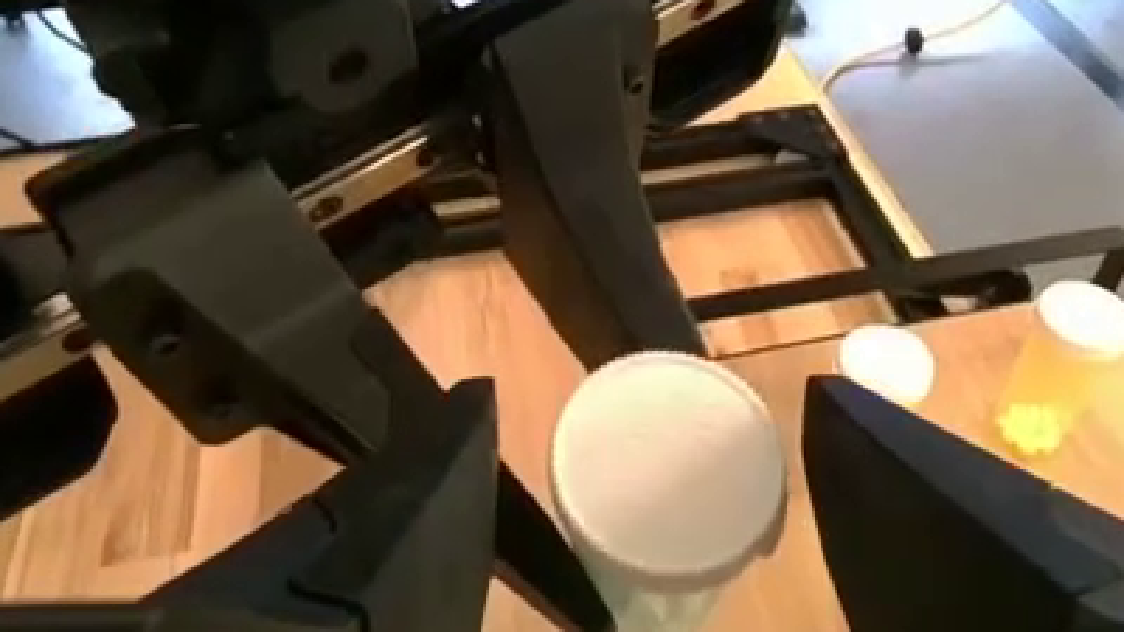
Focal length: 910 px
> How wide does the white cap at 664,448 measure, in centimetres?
2.9 centimetres
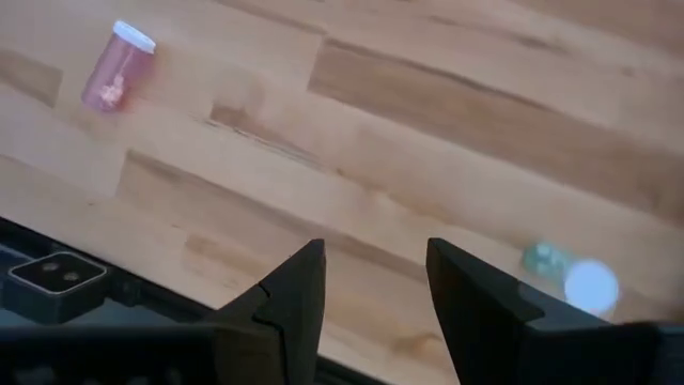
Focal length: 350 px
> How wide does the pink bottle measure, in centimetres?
3.4 centimetres
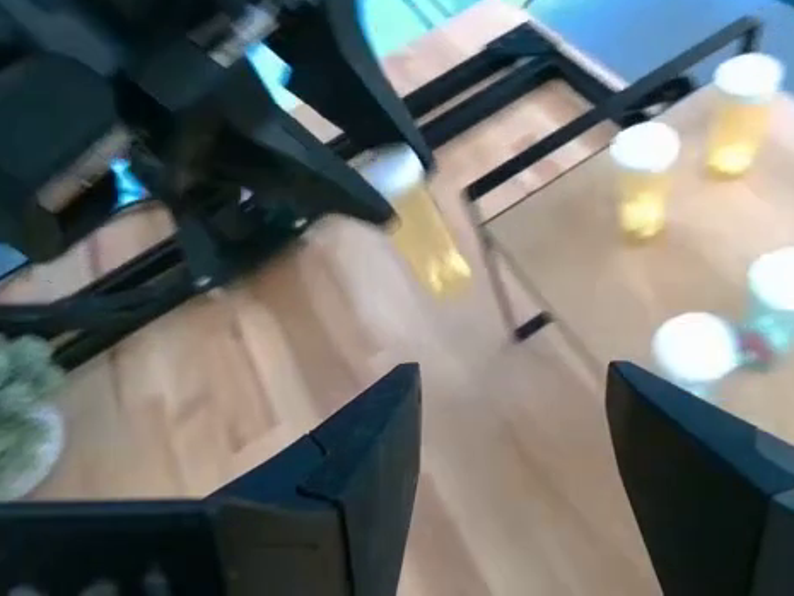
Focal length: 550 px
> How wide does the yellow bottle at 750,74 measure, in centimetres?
2.7 centimetres
